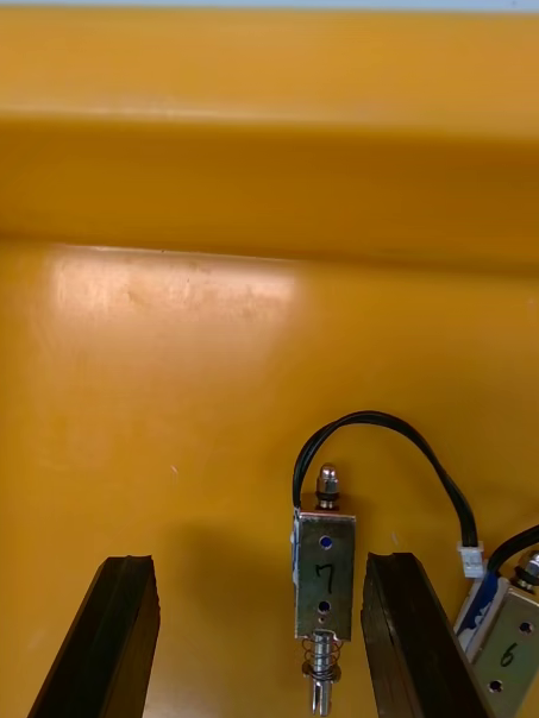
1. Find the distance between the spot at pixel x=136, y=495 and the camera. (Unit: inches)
5.1 in.
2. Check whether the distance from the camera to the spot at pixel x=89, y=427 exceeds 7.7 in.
nope
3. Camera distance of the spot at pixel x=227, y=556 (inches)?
Close to 5.0 in.
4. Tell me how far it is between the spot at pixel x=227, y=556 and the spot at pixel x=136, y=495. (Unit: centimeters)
roughly 3.0 cm
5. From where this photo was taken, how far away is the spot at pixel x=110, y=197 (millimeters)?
Estimated at 93 mm.
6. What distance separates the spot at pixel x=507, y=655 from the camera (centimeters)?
It's roughly 10.7 cm from the lens.
